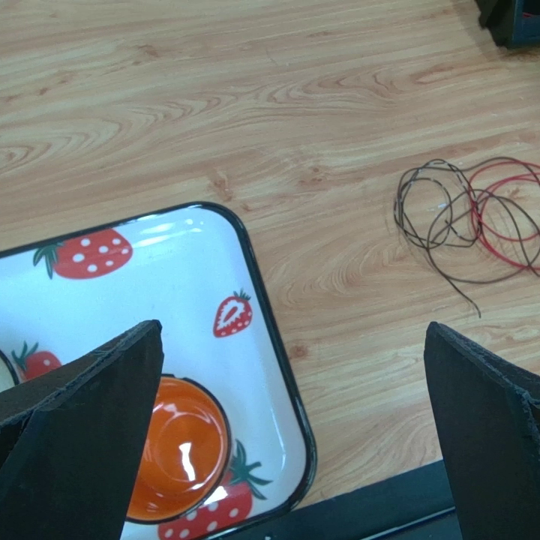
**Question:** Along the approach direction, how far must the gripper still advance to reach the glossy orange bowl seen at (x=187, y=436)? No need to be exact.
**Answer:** about 34 mm

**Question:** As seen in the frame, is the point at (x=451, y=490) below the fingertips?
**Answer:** yes

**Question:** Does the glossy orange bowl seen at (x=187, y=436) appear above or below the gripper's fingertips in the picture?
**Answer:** below

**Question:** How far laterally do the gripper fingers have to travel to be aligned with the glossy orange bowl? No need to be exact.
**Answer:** 67 mm left

